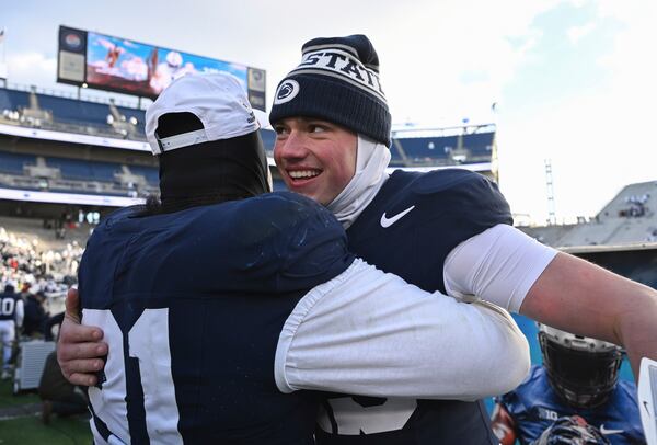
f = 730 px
Quick one: how much further out is the white head wrap at (361,181) than the white sleeve at (398,341)? Reply in plain English. Answer: The range offset of the white head wrap at (361,181) beyond the white sleeve at (398,341) is 1.2ft.
What's the distance to the white jersey number at (366,415) from the camera position? Reply in plain English. Answer: In camera coordinates, the white jersey number at (366,415) has a depth of 4.3ft.
Is the camera more than 2ft away from the navy knit beanie? Reply YES or NO. Answer: YES
